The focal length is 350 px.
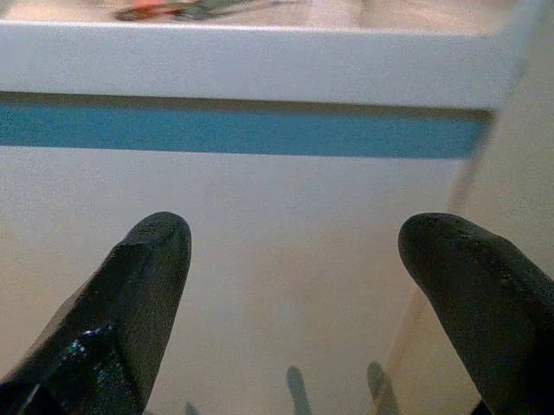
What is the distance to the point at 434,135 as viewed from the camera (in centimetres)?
20.1

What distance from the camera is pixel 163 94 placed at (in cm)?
19.3

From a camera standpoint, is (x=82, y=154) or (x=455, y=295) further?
(x=82, y=154)

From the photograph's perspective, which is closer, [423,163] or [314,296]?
[423,163]

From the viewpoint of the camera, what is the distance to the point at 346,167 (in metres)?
0.219

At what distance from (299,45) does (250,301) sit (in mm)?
214

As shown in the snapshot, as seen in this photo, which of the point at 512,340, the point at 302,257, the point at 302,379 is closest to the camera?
the point at 512,340

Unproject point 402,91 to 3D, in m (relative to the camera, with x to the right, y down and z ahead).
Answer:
(0.065, -0.058, 0.181)

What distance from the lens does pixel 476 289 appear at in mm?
73

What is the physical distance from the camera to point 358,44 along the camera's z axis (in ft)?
0.555

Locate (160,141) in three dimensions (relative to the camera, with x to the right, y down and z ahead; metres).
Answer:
(-0.074, -0.039, 0.220)

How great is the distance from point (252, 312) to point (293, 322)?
0.038 metres

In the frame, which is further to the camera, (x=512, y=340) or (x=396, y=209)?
(x=396, y=209)

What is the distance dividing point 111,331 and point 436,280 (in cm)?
7.5

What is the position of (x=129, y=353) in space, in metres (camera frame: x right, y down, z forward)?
(-0.027, 0.027, 0.063)

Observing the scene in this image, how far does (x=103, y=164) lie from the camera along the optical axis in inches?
9.27

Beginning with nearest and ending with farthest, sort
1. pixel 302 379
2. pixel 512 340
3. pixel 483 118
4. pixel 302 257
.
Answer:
pixel 512 340 < pixel 483 118 < pixel 302 257 < pixel 302 379

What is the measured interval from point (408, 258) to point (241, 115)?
13.5 cm

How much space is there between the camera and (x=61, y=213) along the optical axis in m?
0.266

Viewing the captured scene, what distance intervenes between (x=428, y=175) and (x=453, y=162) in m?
0.015

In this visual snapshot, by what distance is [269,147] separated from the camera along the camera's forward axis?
0.707 feet

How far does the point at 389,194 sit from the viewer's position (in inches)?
8.98

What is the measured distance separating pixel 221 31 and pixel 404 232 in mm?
132
